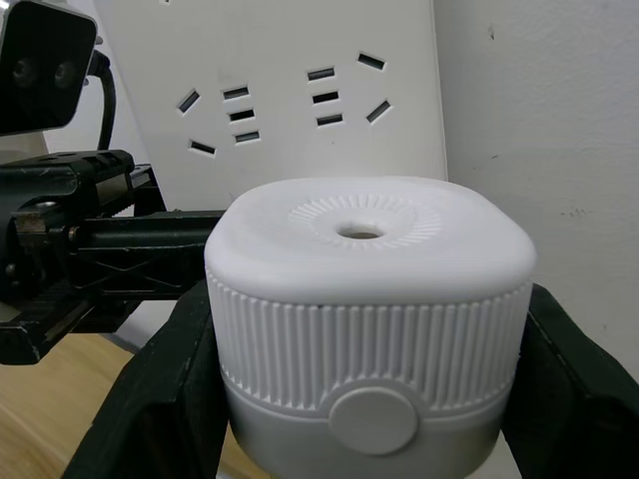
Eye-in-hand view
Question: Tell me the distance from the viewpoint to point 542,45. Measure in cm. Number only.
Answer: 14.4

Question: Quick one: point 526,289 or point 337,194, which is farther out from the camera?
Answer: point 337,194

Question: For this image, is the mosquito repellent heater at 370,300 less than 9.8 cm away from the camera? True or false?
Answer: true

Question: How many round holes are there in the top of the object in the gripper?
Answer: There is one round hole in the top.

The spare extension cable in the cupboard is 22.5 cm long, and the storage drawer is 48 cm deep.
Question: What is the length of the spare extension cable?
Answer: 22.5 cm

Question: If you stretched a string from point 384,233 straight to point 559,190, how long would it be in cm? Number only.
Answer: 13.1

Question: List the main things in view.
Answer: White ribbed device, black gripper, power strip, black robot parts, wall, wood-look surface

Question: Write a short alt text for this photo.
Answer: A robot gripper holds a white ribbed plastic device in front of a white panel of power sockets.

